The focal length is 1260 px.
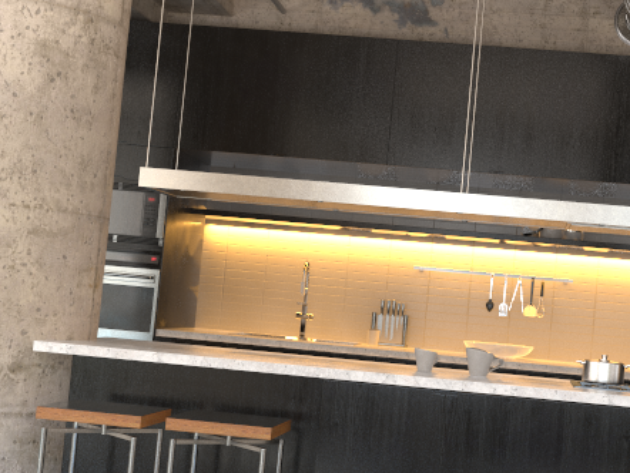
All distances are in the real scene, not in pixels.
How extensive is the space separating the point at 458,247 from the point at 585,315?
3.46 ft

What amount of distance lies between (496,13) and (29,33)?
14.4ft

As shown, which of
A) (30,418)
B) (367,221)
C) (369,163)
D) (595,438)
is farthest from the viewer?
(367,221)

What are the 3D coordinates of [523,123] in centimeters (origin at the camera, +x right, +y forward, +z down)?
(138, 824, -75)

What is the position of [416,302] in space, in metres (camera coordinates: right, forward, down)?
(0.75, 9.30, 0.49)

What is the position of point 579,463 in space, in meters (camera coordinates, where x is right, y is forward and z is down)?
(1.14, 5.38, 0.98)

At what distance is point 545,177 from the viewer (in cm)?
820

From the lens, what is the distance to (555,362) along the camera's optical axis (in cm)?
871

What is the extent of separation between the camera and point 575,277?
29.9 feet

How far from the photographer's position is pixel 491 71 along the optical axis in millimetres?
8301

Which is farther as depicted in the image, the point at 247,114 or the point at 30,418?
the point at 247,114

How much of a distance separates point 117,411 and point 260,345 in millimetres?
3026

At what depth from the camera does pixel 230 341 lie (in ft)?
27.9

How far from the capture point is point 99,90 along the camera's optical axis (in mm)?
6192

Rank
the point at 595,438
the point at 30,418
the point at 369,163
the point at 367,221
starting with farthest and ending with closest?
the point at 367,221 → the point at 369,163 → the point at 30,418 → the point at 595,438

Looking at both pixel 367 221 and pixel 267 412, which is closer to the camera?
pixel 267 412

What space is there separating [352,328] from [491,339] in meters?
1.03

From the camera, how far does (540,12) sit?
9.30 m

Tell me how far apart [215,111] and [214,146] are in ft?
0.76

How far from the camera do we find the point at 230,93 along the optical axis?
28.2 feet

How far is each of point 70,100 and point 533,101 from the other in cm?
339

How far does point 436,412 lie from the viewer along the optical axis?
549 centimetres
